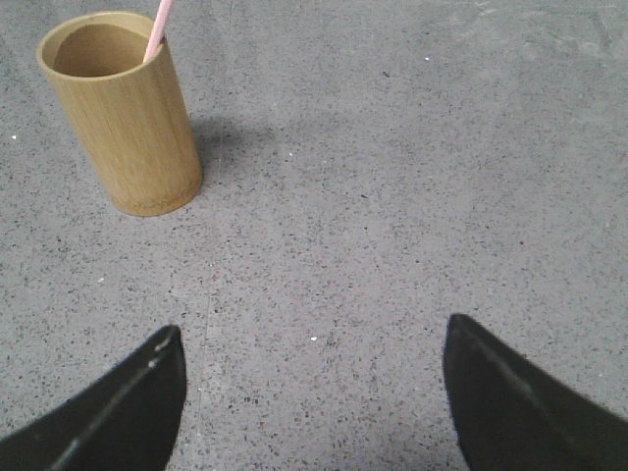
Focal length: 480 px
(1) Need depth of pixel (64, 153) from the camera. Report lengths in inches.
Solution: Around 17.2 inches
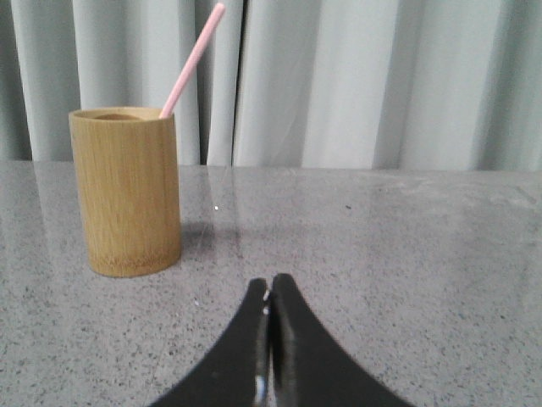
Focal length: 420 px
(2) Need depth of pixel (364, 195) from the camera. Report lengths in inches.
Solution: Around 22.2 inches
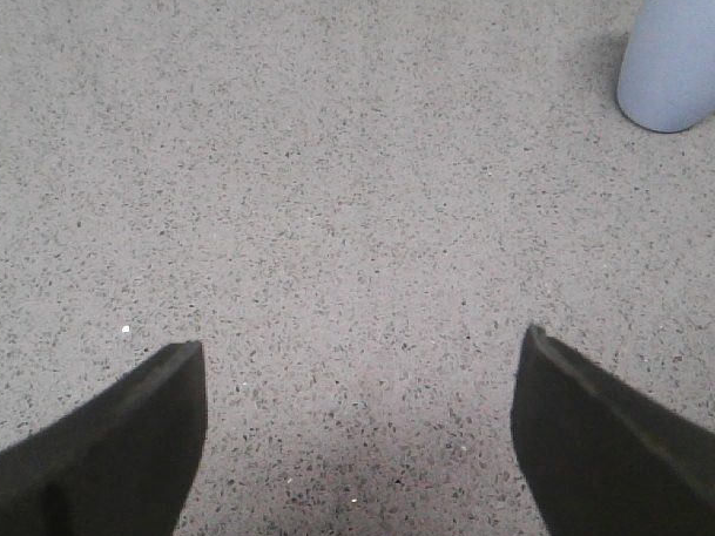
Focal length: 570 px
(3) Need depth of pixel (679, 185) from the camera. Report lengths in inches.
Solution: Around 13.7 inches
